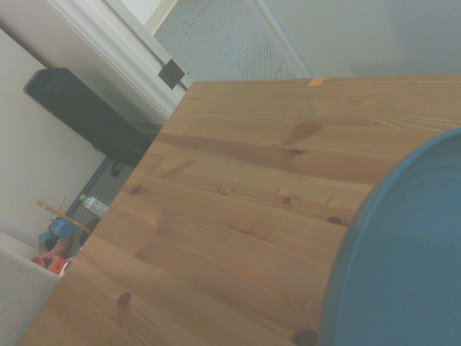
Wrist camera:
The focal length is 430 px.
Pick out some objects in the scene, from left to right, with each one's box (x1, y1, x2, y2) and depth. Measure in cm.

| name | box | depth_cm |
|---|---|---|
| blue cup | [38, 231, 54, 245] | 226.0 |
| orange plastic object | [48, 254, 66, 274] | 218.1 |
| blue cup | [50, 218, 75, 238] | 216.1 |
| clear plastic bottle | [79, 195, 109, 218] | 203.5 |

